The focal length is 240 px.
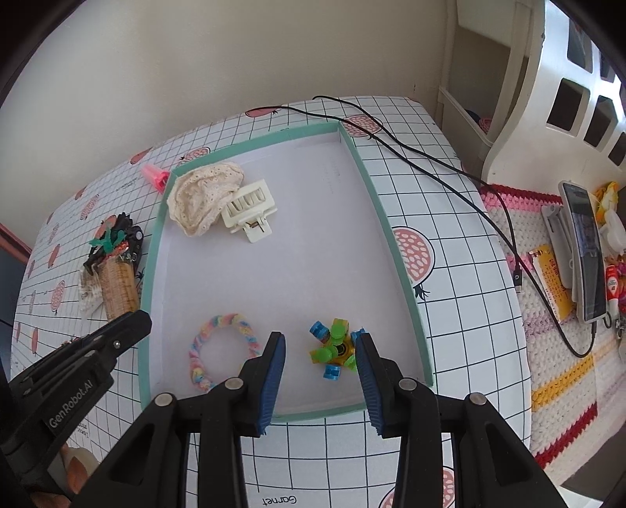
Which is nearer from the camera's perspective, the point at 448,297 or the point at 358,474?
the point at 358,474

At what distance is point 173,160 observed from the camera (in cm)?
32.5

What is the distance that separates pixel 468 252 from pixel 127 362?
37.2cm

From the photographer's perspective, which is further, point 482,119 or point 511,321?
point 482,119

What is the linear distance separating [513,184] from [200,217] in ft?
1.145

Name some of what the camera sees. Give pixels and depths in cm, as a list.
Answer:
- tray (392, 245): 17.9 cm
- colourful block toy (331, 348): 14.3 cm

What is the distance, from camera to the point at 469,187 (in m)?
0.222

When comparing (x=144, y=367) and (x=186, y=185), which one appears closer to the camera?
(x=144, y=367)

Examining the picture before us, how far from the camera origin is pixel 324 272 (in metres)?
0.201

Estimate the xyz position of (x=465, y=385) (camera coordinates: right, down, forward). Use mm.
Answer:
(118, 87, 150)

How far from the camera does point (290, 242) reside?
21.8 cm

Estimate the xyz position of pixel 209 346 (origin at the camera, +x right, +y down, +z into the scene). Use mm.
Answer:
(-93, 61, 188)

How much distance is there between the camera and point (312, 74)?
34.4 centimetres

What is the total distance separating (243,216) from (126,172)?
0.399 meters

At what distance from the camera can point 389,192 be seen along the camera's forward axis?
0.232 metres

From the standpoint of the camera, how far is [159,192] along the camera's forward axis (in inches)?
11.53

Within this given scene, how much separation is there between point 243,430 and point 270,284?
0.149m

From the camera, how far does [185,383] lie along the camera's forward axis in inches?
6.95
